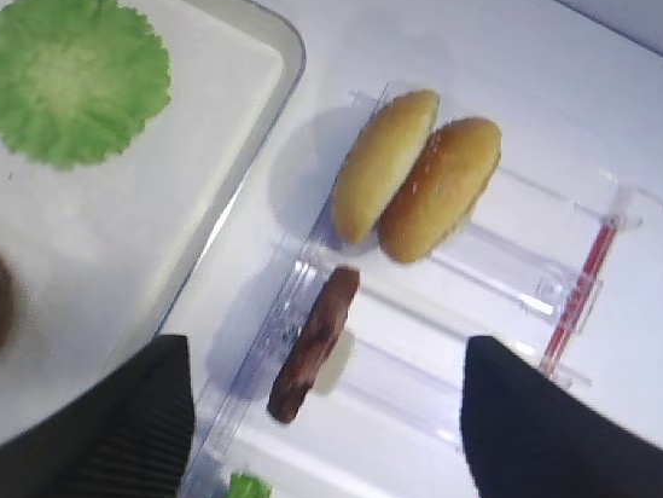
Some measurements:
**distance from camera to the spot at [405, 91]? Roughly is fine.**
The depth is 39 centimeters.

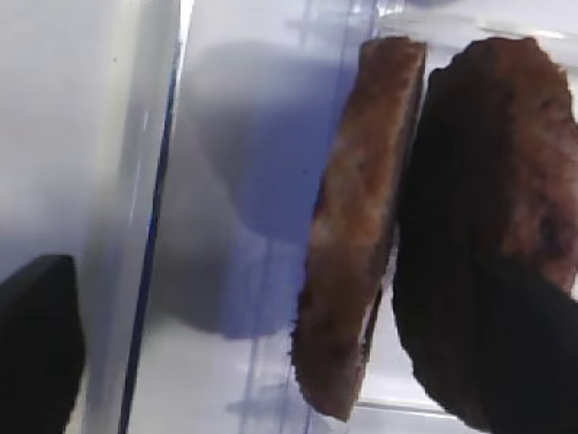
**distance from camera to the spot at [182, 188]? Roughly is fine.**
The depth is 22 centimeters.

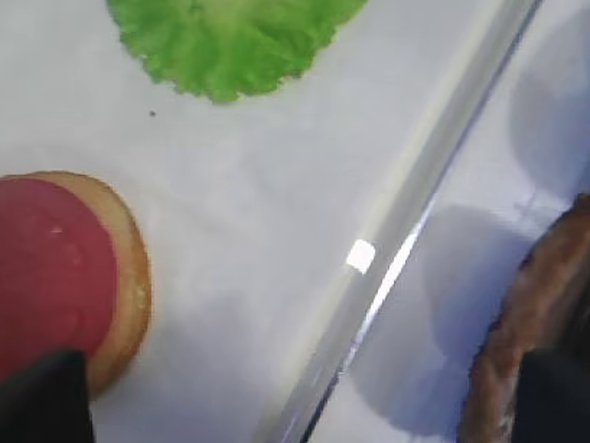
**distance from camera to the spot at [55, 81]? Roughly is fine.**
The depth is 32 centimeters.

